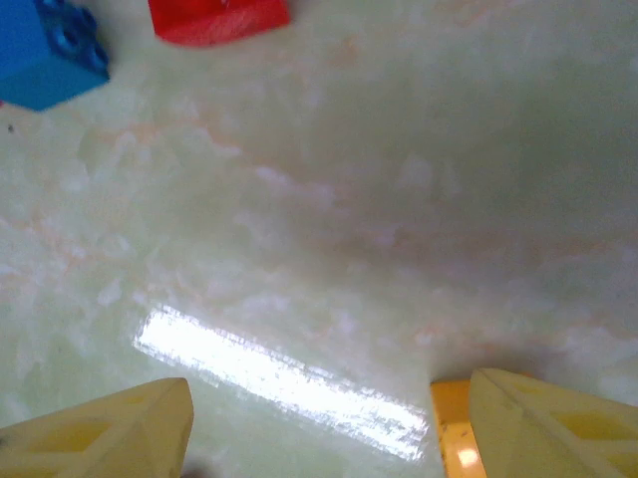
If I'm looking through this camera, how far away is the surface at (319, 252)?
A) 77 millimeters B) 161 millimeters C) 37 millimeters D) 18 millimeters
B
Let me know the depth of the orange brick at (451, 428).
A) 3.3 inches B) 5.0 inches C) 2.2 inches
B
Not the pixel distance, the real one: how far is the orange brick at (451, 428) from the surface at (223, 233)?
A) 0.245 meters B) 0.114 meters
B
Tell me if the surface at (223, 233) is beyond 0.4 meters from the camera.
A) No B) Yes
A
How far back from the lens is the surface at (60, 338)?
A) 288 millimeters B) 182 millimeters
B
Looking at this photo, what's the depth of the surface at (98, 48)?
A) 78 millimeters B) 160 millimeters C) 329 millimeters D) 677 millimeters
B
